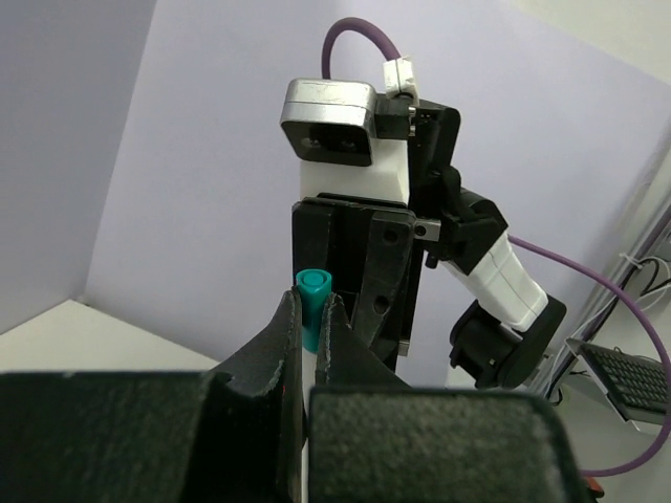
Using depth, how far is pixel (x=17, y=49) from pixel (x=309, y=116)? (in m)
Approx. 0.579 m.

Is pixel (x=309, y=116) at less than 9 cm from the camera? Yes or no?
No.

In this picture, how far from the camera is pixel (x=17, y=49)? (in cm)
Approx. 53.6 cm.

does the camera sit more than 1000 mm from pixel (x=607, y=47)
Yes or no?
No.

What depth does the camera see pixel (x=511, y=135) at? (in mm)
Approx. 788 mm.

